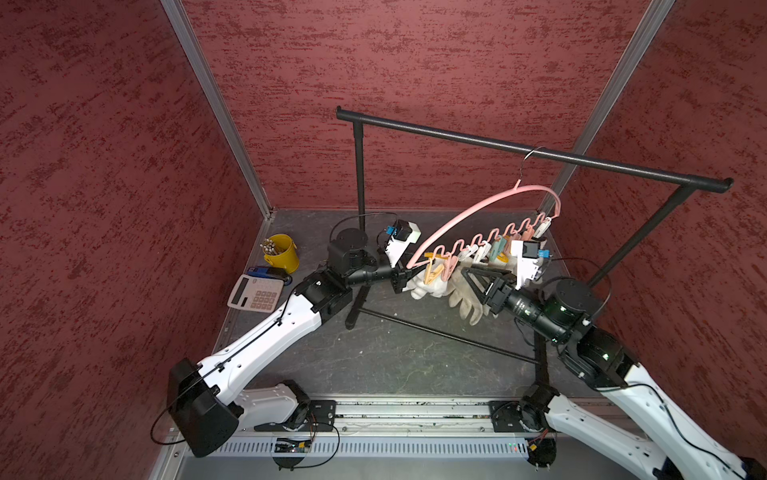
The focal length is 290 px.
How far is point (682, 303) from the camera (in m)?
0.673
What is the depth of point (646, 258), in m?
0.769
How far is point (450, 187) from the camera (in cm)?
116.2
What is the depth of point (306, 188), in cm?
118.1
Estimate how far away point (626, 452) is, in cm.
51.3
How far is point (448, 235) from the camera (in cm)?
49.3
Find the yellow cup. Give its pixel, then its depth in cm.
(281, 252), 94.8 cm
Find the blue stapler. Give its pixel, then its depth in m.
(278, 274), 0.975 m
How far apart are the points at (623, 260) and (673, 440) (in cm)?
30.2
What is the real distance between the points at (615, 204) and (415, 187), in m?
0.658
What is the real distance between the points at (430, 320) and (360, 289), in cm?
25.3
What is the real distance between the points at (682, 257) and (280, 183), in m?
1.257
